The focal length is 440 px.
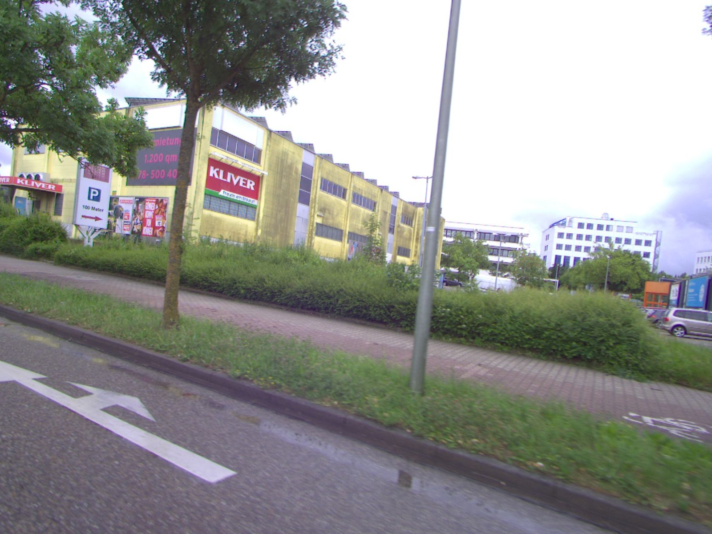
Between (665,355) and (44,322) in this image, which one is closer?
(44,322)

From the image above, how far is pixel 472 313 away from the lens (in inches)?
425

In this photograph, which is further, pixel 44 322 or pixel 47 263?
pixel 47 263

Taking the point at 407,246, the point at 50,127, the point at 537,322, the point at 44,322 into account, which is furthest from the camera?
the point at 407,246

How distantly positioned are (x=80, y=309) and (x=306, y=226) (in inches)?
1359

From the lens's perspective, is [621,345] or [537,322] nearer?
[621,345]

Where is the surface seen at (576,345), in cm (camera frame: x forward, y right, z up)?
(946, 463, -159)

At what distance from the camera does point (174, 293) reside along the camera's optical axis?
7287mm

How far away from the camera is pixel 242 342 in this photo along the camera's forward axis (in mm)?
6542

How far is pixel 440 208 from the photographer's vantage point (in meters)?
5.41

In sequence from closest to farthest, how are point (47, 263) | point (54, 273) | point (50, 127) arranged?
point (50, 127) < point (54, 273) < point (47, 263)

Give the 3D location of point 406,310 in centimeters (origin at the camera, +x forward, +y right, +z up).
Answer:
(1145, 131, -108)

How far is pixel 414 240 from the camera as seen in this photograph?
66553 mm

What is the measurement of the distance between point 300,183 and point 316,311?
2971 cm

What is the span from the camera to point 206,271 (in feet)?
49.2

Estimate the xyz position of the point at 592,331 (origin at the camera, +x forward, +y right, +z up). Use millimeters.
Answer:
(9607, 5039, -1328)

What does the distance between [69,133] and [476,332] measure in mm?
11983

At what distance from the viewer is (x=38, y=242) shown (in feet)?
70.7

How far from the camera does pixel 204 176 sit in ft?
99.7

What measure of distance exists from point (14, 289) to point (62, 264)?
11.7 meters

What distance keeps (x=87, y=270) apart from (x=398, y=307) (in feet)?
47.5

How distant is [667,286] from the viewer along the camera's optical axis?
2387 inches

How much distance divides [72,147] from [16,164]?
41.3m
